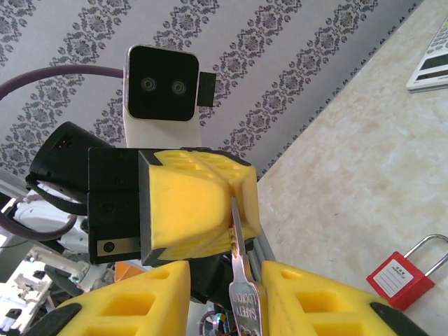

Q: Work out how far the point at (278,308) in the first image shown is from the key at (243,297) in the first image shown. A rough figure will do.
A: 1 inch
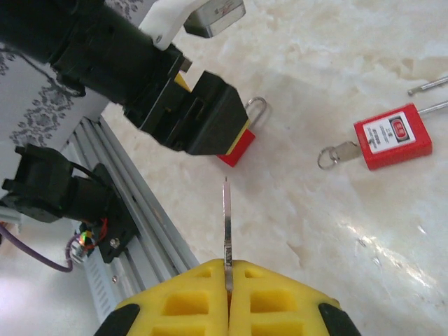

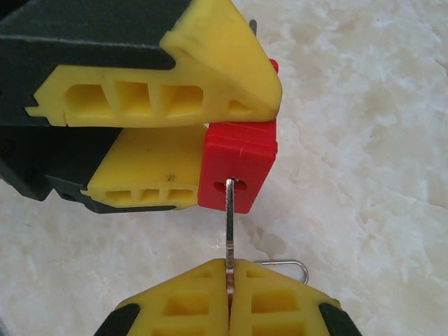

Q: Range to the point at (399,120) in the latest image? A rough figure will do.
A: 13 inches
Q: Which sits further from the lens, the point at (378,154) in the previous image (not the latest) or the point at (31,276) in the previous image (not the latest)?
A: The point at (31,276) in the previous image (not the latest)
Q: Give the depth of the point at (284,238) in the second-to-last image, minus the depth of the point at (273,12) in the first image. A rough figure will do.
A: -13 inches
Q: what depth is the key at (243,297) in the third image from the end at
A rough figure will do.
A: 4 inches
